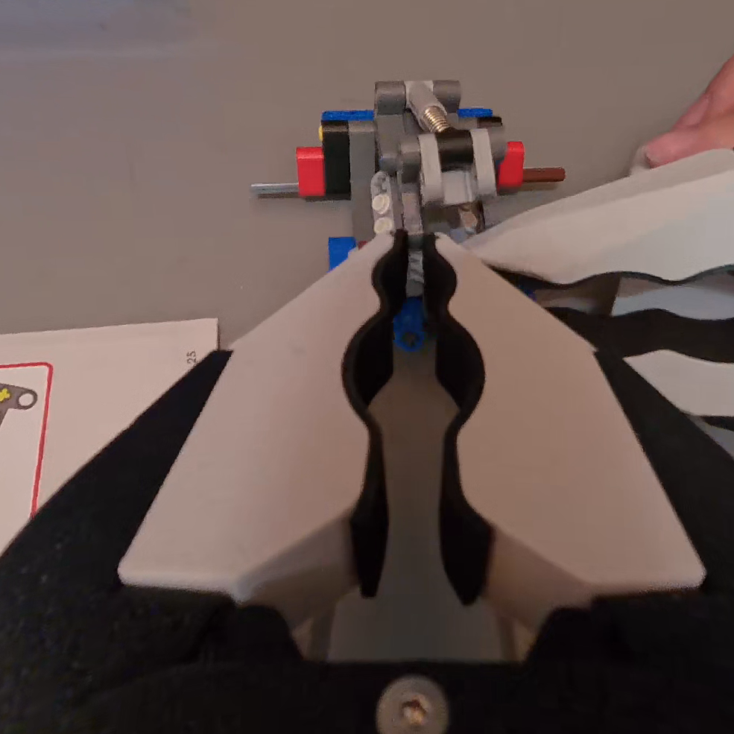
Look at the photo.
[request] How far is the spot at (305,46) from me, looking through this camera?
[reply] Roughly 21.3 cm from the viewpoint.
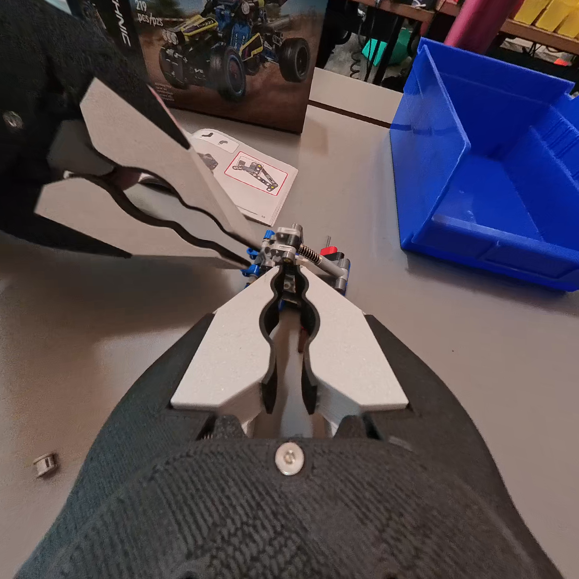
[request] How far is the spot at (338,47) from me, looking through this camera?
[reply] Roughly 231.9 cm from the viewpoint.
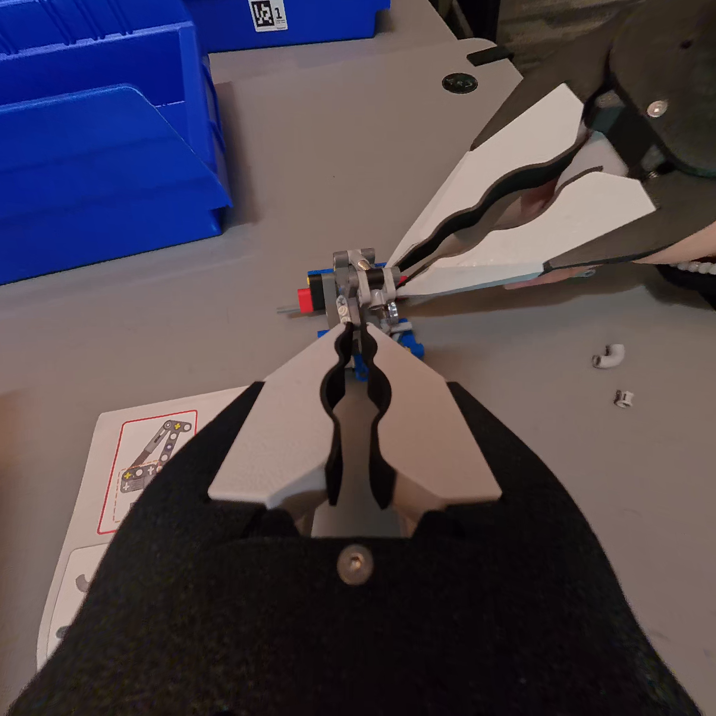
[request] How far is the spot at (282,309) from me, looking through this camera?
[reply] Roughly 20.3 cm from the viewpoint.
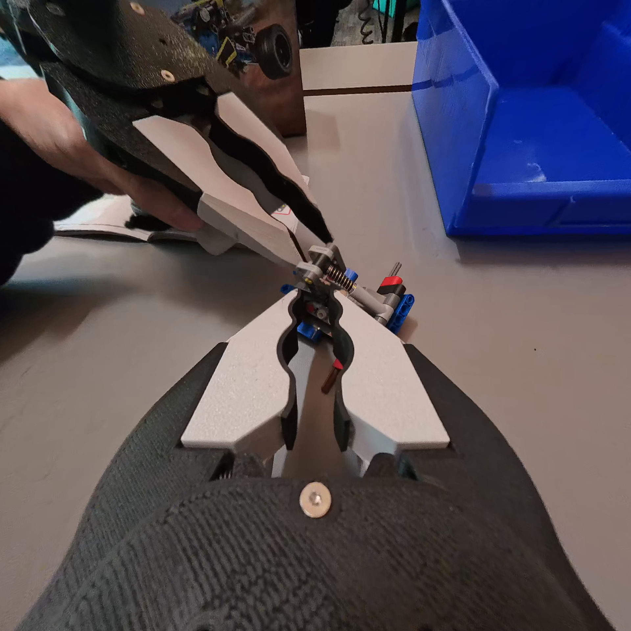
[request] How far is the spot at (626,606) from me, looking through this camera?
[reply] Roughly 11.1 cm from the viewpoint.
